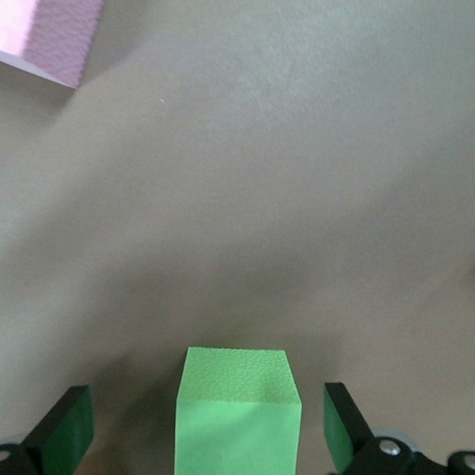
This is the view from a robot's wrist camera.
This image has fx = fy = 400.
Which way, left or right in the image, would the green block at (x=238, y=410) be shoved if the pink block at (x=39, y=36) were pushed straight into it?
right
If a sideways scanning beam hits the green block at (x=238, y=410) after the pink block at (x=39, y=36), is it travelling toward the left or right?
right
